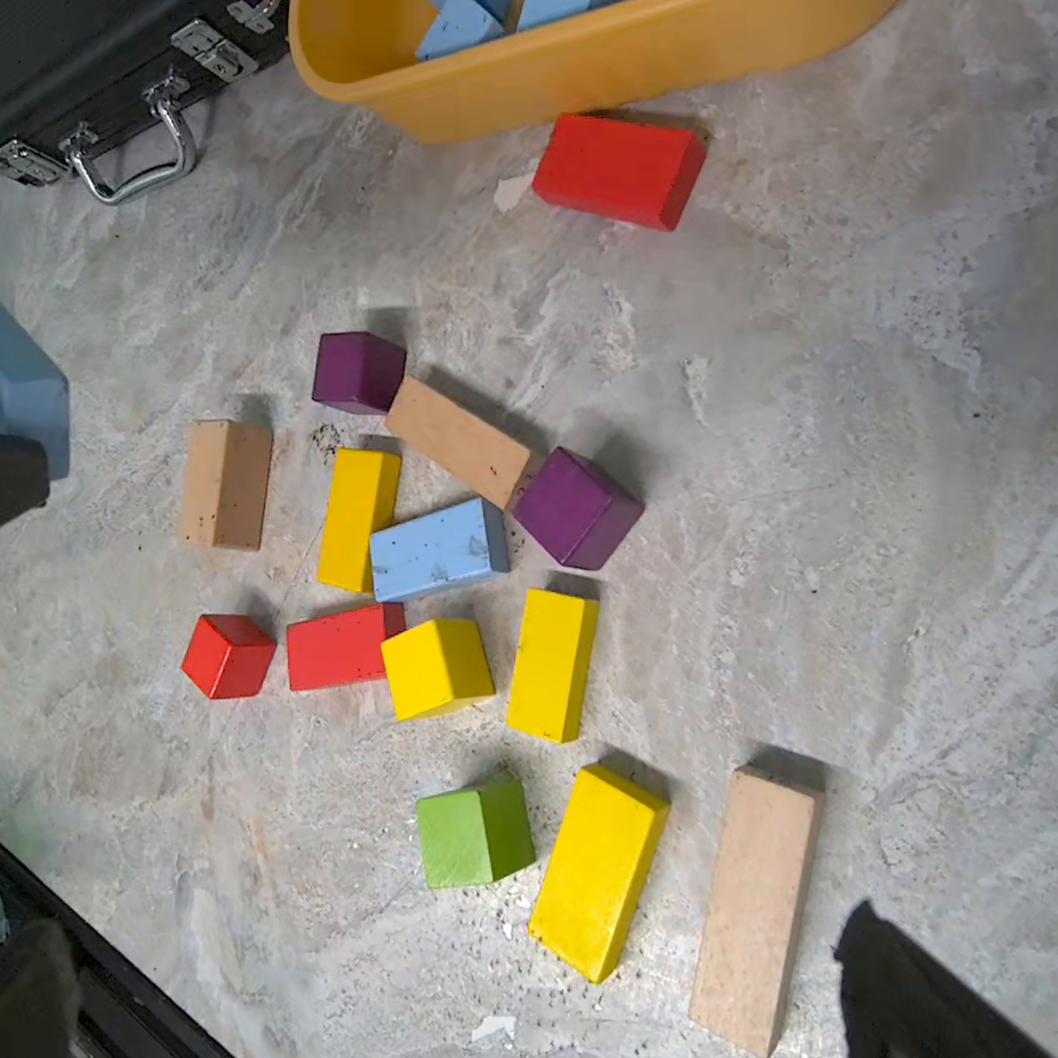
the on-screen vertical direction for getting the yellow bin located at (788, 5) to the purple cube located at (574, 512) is down
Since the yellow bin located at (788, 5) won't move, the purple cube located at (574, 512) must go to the right in the image to meet it.
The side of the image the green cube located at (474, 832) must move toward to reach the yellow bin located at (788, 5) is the right.
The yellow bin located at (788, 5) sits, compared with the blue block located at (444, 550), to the right in the photo.
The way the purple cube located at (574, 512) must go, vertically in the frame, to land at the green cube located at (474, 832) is down.
